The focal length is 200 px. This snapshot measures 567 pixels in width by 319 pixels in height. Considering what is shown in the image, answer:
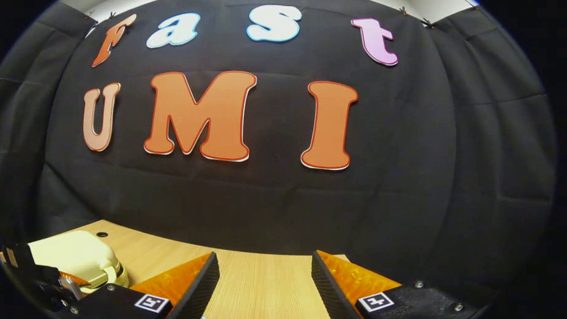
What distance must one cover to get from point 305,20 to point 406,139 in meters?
0.617

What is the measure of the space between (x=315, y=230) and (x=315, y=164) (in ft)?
0.819

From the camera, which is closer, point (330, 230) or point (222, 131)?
point (222, 131)

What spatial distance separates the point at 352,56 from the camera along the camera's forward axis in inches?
23.15

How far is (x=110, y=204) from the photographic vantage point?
0.560 metres

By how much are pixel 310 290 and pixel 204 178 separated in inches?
19.45

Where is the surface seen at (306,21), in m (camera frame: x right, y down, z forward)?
(0.105, -0.587, 0.569)

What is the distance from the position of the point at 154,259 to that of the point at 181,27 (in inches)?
38.73

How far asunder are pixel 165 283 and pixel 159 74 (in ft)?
2.389

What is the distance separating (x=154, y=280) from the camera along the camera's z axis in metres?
0.078

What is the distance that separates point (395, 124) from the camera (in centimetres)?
61.1

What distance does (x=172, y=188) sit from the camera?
57.1cm

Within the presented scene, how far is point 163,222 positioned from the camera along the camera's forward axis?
59.4cm

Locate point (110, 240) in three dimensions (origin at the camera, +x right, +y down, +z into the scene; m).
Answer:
(-0.643, 0.346, 0.468)

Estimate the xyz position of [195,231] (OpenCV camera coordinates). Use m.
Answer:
(-0.304, 0.287, 0.605)

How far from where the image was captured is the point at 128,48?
20.56 inches

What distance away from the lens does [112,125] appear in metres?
0.529

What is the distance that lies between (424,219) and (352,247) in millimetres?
340

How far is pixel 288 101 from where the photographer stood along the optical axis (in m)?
0.577
